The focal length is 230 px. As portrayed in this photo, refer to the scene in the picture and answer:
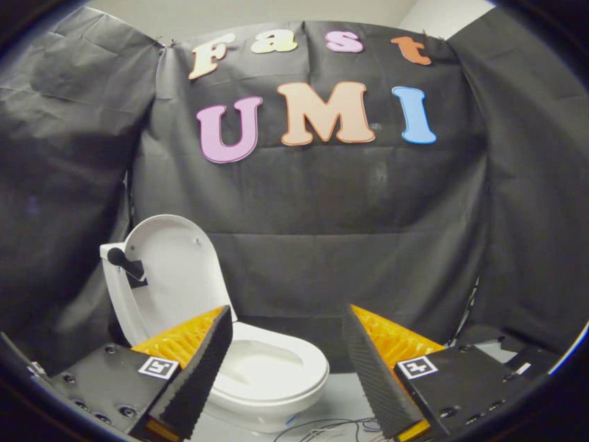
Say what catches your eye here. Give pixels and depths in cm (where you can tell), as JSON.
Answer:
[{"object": "dark handle", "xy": [124, 262], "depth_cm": 41.3}, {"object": "small white toilet", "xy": [268, 374], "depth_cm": 53.5}, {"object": "pale floor", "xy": [341, 398]}]

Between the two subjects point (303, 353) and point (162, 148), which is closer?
point (303, 353)

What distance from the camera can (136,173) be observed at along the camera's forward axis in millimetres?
811

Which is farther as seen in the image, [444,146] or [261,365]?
[444,146]

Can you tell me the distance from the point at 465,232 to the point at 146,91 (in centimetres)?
160.0

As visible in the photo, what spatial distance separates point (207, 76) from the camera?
0.81m

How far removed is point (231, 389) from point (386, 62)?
140.1cm

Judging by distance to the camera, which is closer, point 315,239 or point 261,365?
point 261,365

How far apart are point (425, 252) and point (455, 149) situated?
518 mm

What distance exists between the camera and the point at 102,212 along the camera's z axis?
63.5 cm

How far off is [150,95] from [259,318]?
1.28 meters

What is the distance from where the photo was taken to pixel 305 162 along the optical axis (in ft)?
2.69

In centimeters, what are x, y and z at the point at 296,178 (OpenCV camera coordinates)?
(0.9, -17.9, 83.3)

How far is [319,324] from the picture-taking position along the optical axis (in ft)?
2.85

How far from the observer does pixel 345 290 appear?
0.85m

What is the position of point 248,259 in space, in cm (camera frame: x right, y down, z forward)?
(-18.1, 17.6, 88.2)

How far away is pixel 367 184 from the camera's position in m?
0.81

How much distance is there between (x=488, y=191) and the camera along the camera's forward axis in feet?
2.47
